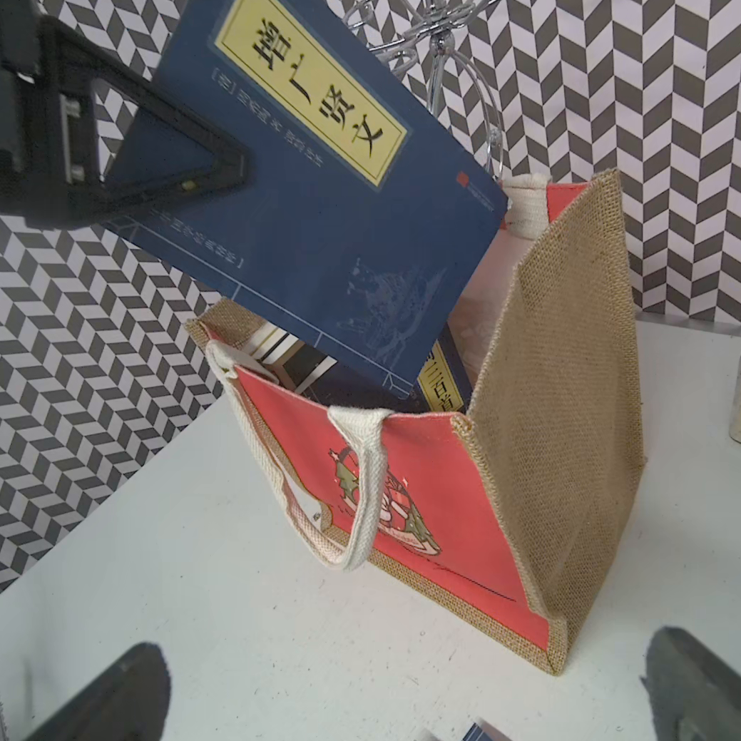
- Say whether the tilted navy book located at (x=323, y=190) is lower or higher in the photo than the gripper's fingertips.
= higher
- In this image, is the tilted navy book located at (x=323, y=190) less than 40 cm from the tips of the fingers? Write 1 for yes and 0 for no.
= 1
